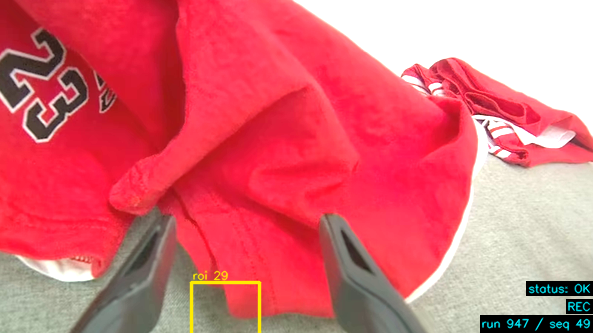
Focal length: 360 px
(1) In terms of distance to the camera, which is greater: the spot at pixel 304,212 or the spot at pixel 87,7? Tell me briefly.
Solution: The spot at pixel 304,212 is more distant.
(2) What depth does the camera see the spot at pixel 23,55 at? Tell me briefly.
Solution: Its depth is about 0.098 m.
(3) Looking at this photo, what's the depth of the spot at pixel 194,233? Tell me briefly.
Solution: It's about 0.127 m away.
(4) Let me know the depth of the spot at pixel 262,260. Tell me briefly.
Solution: About 0.126 m.
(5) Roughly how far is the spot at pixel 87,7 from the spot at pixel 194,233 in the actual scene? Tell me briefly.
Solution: I get 0.080 m.
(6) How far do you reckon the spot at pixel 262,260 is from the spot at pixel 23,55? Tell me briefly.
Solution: That's roughly 0.101 m.
